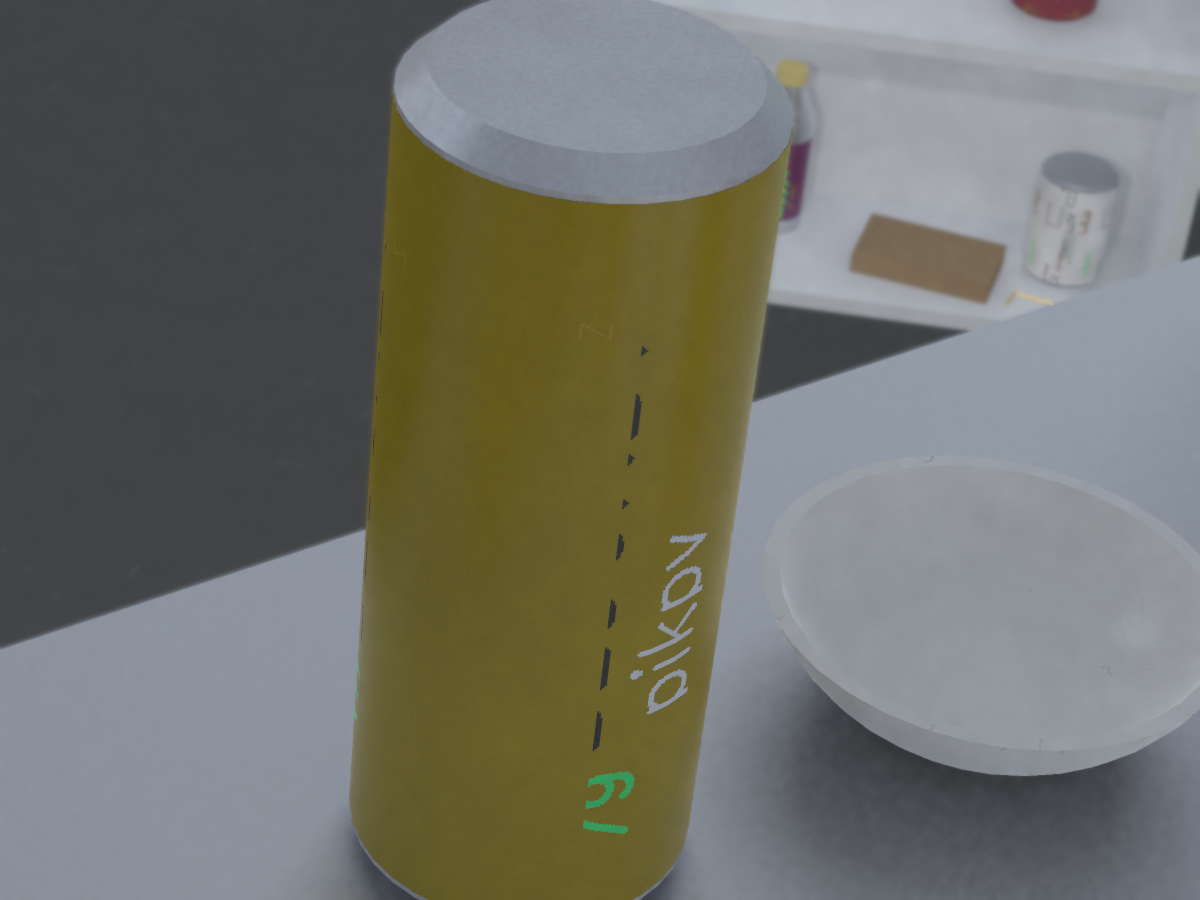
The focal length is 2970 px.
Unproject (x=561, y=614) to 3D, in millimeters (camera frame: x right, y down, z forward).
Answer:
(-5, 23, 408)

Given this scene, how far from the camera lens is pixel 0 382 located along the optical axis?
8.338 ft

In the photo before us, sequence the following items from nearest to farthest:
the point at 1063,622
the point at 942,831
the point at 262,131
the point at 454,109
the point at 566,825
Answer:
the point at 454,109
the point at 566,825
the point at 942,831
the point at 1063,622
the point at 262,131

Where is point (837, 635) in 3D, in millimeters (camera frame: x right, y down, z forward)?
(40, 32, 504)

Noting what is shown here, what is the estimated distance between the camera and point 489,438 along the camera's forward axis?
1.293ft

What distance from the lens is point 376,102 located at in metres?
3.010

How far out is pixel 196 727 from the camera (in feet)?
1.570

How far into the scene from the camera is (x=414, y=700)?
16.77 inches

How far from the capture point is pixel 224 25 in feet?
10.220

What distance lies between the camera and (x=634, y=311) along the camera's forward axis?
38.1 centimetres

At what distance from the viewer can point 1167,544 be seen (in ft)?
1.672

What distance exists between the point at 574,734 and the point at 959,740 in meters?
0.072

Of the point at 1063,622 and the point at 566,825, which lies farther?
the point at 1063,622

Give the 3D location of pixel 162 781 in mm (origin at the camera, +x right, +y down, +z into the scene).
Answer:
(-69, 52, 467)

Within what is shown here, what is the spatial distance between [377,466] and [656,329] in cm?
5.4

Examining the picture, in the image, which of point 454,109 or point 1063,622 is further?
point 1063,622

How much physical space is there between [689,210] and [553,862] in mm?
110

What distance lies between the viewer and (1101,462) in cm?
56.6

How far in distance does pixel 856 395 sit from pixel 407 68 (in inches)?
8.07

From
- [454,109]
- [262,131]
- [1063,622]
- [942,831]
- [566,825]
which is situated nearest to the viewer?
[454,109]

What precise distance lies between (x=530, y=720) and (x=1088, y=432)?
191 millimetres

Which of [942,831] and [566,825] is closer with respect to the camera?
[566,825]

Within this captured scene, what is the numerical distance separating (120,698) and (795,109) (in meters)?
2.329
